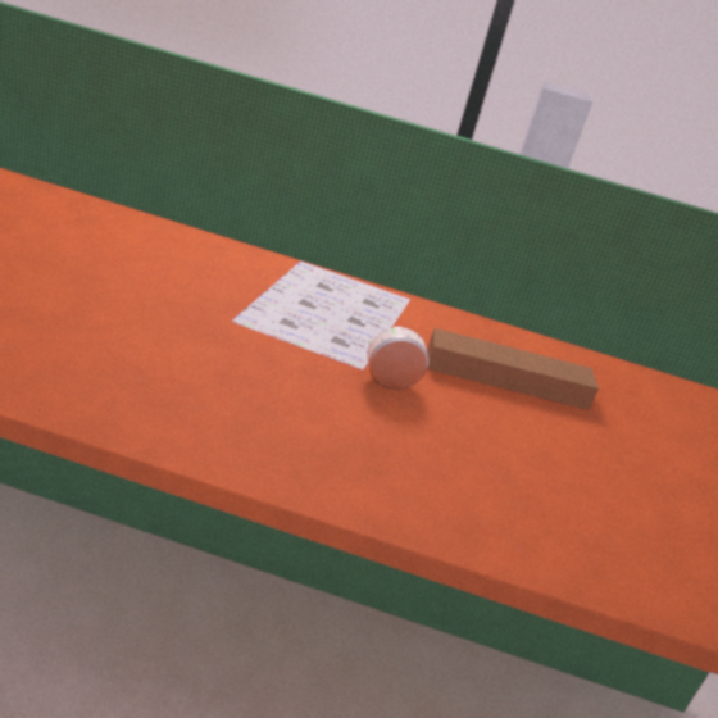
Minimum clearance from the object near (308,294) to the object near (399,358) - 2.1 centimeters
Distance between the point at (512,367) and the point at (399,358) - 19.6 centimeters
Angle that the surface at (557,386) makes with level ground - 89°
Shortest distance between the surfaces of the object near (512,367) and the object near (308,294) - 6.9 centimeters
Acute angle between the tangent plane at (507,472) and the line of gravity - 90°
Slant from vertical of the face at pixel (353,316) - 90°
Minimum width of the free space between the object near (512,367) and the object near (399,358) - 5.1 centimeters
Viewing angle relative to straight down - 62°
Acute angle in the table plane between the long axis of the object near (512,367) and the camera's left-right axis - 5°
